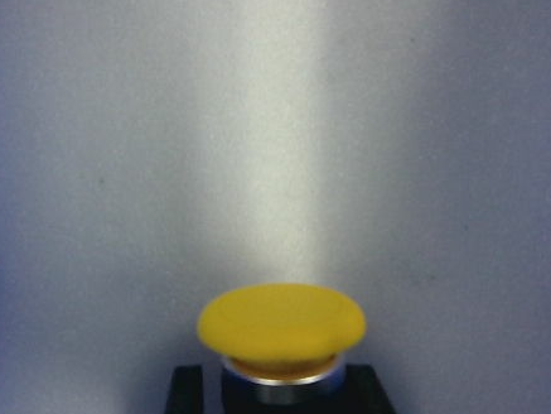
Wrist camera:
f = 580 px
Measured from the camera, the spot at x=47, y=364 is 161 mm away.
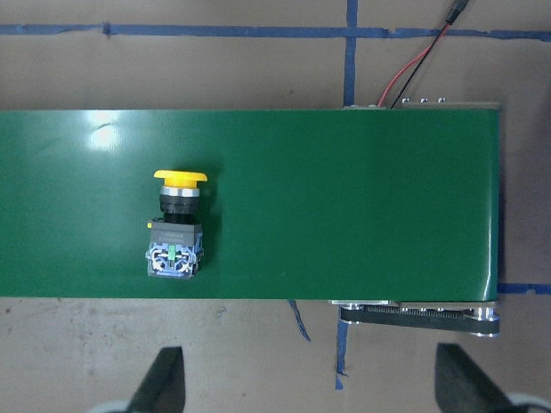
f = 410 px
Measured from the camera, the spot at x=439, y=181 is 324 mm away.
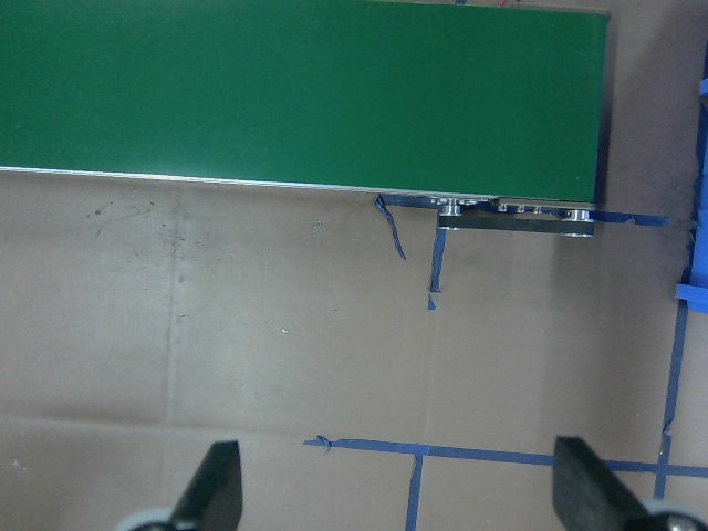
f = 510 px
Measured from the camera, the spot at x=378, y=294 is 495 mm away.
